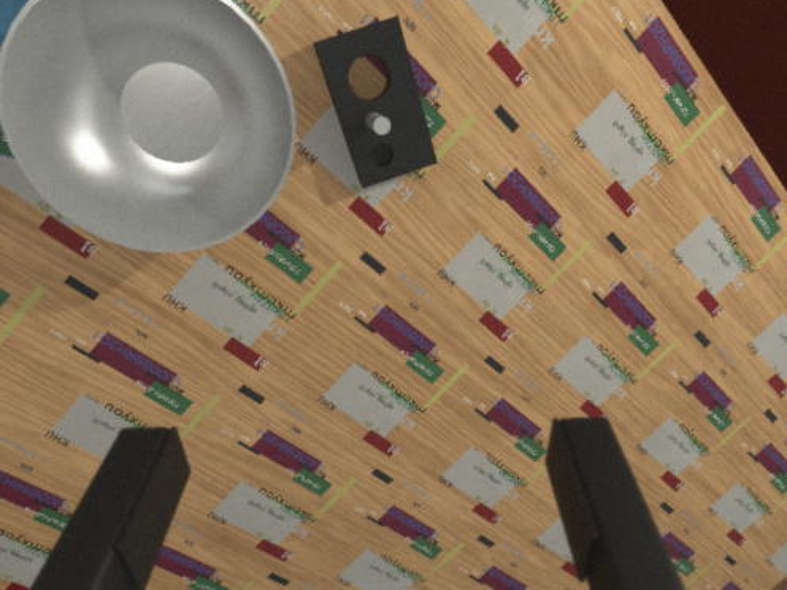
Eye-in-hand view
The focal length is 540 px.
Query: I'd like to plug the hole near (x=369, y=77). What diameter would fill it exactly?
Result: ~3 cm
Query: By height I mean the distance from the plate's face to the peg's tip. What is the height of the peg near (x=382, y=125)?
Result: ~4 cm
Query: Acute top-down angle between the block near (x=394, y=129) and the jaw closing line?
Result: ~74 deg
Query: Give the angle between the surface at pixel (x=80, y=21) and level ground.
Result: ~56 deg
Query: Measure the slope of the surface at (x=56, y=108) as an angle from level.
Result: ~51 deg
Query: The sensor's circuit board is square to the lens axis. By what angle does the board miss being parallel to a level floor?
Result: ~25 deg
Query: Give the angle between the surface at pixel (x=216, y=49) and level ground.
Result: ~39 deg
